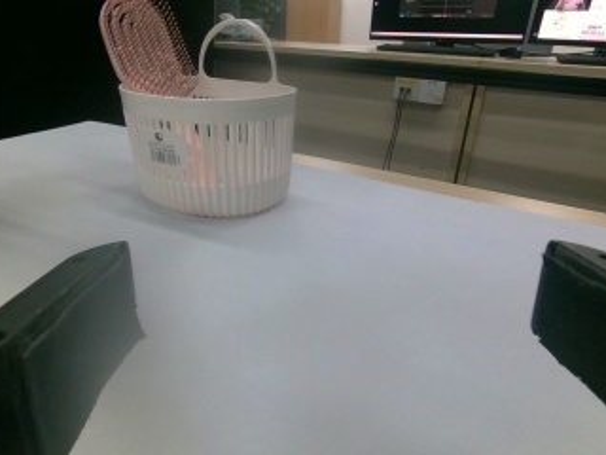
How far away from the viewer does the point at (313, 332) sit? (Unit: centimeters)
23.1 centimeters
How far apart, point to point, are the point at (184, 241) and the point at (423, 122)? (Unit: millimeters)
1312 millimeters
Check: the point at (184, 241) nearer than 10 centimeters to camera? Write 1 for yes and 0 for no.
0
